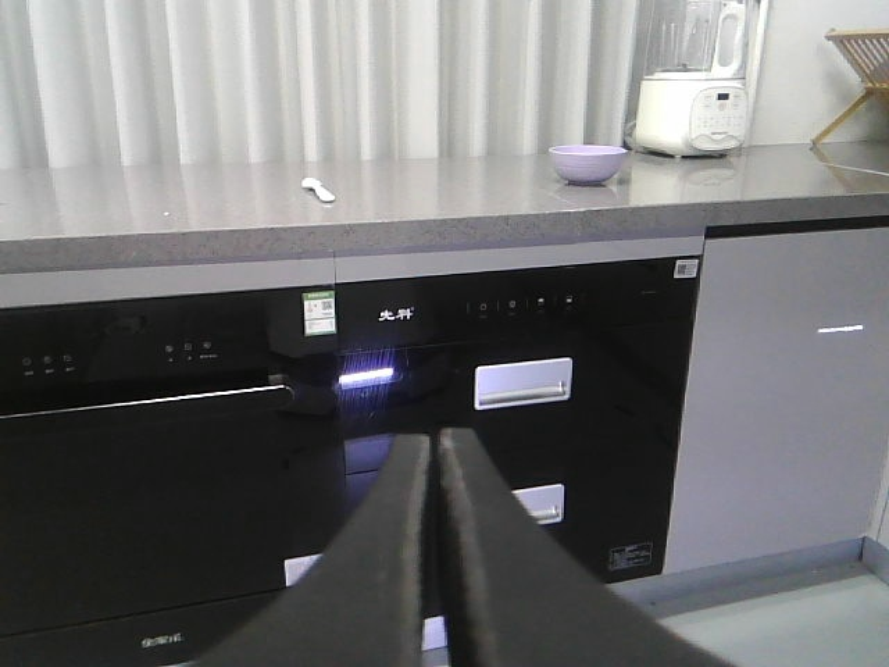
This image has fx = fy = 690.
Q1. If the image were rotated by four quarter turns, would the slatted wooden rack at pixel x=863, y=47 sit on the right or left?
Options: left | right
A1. right

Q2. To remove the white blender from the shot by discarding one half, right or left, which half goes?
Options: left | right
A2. right

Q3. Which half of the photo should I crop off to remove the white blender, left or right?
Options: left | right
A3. right

